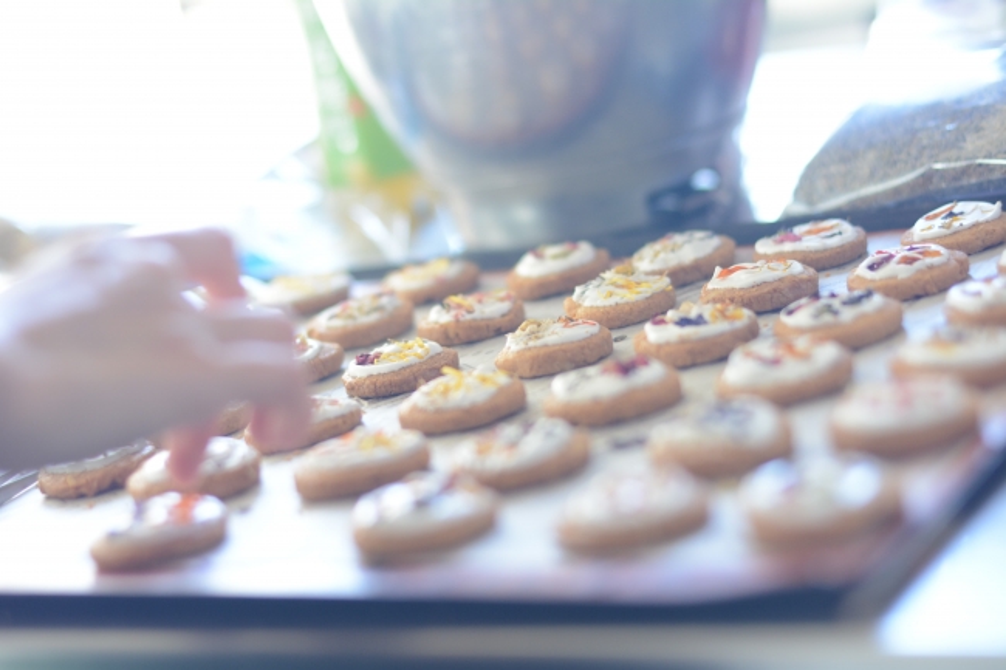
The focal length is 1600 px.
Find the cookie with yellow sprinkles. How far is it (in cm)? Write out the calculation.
Location: (621, 297)
Edges: (564, 305), (674, 291)
Span in the image = sqrt((674 - 564)^2 + (305 - 291)^2) = 111 px
Actual span ≈ 5.5 cm
Distance = focal length * actual span / span in the image = 1600 * 5.5 / 111 = 79.3 cm
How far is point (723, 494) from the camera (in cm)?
57.9
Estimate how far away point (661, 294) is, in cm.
79.6
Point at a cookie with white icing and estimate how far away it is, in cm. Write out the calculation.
Location: (817, 499)
Edges: (740, 505), (899, 494)
Span in the image = sqrt((899 - 740)^2 + (505 - 494)^2) = 159 px
Actual span ≈ 5.3 cm
Distance = focal length * actual span / span in the image = 1600 * 5.3 / 159 = 53.3 cm
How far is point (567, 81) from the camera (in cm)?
88.7
